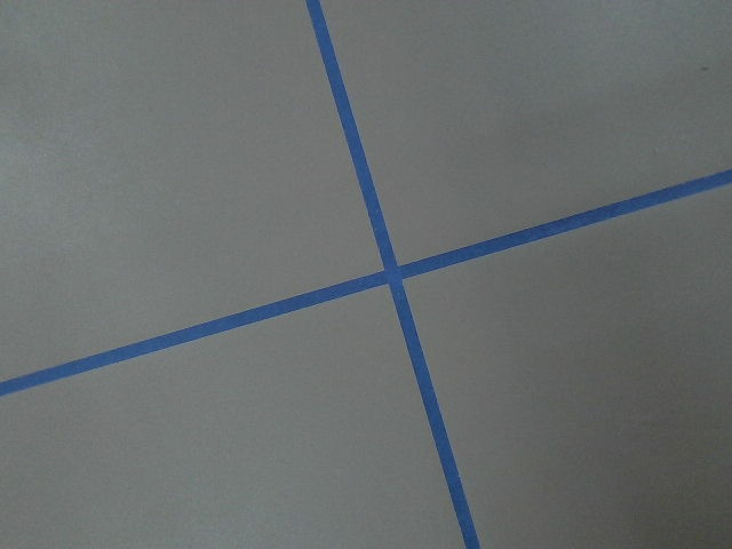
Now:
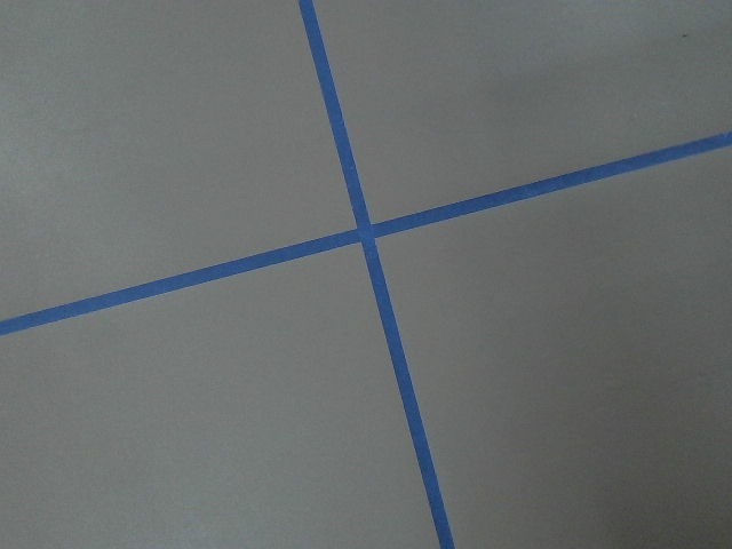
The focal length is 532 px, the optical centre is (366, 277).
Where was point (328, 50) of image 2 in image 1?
[351, 98]
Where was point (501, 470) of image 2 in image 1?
[536, 507]
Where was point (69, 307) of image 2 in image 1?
[108, 354]
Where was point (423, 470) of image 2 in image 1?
[458, 508]
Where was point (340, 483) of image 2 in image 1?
[375, 522]
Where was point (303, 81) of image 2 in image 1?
[328, 129]
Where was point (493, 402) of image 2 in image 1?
[525, 438]
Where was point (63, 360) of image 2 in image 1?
[104, 406]
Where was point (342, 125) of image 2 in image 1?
[367, 170]
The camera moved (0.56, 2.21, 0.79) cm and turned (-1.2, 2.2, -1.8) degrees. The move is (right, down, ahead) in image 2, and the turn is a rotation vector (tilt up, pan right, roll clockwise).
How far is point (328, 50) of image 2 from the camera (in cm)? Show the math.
Same point in image 1: (351, 98)
Lens distortion: small
Without the rotation = (351, 98) rotated by (1.2, -2.2, 1.8) degrees = (336, 84)
Parallax in y = 84 − 50 = 34 px
Pixels from centre = 84 − 277 = -193 px
Depth = (focal length × move down − pixels from centre × move ahead) / parallax = (532 × 2.21 − (-193) × 0.79) / 34 = (1175.72 − (-152.47)) / 34 = 1328.19 / 34 = 39.1 cm
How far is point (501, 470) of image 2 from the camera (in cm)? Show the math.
Same point in image 1: (536, 507)
Lens distortion: small
Without the rotation = (536, 507) rotated by (1.2, -2.2, 1.8) degrees = (505, 496)
Parallax in y = 496 − 470 = 26 px
Pixels from centre = 496 − 277 = 219 px
Depth = (focal length × move down − pixels from centre × move ahead) / parallax = (532 × 2.21 − 219 × 0.79) / 26 = (1175.72 − 173.01) / 26 = 1002.71 / 26 = 38.6 cm
